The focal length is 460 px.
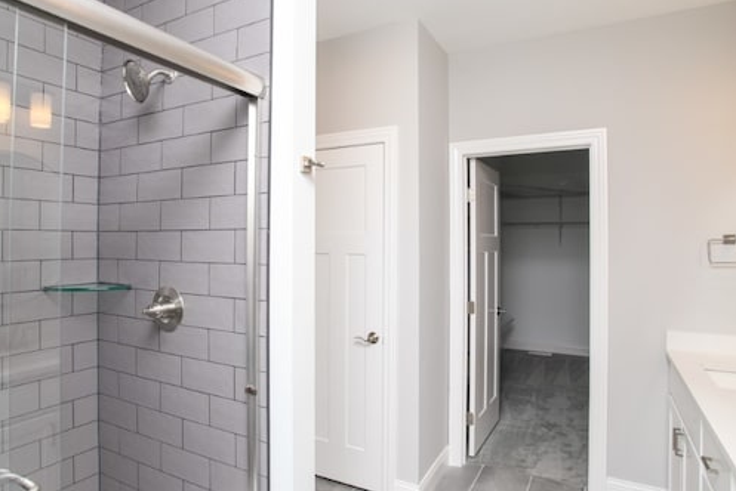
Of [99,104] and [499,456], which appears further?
[499,456]

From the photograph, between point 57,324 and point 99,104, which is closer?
point 57,324

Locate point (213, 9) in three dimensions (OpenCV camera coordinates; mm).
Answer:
(-529, -810, 1542)

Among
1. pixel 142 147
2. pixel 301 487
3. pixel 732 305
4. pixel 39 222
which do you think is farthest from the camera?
pixel 732 305

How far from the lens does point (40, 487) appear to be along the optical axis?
119 cm

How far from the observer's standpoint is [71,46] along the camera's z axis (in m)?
1.64

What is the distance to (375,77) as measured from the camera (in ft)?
8.67

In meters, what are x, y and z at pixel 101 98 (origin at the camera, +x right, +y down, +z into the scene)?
(-1.08, -0.60, 1.80)

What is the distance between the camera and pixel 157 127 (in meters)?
1.66

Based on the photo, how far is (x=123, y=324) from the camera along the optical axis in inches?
68.5

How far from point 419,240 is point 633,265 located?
3.80 feet

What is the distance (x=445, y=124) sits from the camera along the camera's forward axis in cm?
298

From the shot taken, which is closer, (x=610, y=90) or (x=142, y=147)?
(x=142, y=147)

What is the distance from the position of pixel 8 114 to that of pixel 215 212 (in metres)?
0.63

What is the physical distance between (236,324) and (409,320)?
1293 mm

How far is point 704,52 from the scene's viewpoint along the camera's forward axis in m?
2.47

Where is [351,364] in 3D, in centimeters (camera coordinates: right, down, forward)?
(-10, 70, 271)

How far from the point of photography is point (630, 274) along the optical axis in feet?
8.57

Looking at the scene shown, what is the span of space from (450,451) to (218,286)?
85.8 inches

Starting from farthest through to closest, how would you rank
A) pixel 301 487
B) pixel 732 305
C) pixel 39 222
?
pixel 732 305, pixel 301 487, pixel 39 222

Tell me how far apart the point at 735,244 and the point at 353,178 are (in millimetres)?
1965

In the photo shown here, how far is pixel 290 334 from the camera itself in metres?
1.41

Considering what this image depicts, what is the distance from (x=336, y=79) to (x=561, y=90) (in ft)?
4.32
